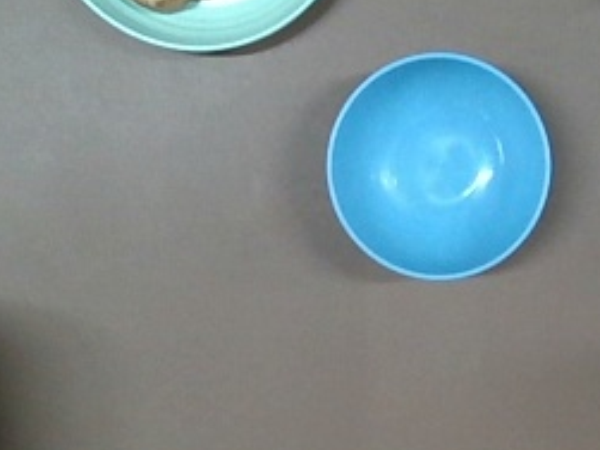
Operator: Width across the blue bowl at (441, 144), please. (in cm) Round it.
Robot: 14 centimeters
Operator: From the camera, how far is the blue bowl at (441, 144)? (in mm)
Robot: 591 millimeters
